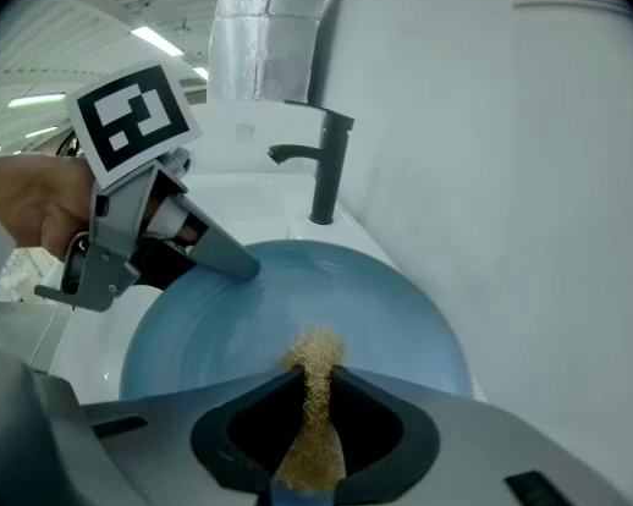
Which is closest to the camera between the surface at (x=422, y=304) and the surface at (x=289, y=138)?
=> surface at (x=422, y=304)
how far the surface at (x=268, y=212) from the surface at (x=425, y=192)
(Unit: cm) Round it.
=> 36
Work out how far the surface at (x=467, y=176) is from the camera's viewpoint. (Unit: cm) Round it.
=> 16
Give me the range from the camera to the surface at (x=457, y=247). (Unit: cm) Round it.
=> 18
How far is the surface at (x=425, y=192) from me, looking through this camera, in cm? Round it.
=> 22
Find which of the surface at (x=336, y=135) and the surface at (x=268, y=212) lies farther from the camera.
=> surface at (x=268, y=212)
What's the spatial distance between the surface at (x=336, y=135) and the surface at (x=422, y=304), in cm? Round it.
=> 25
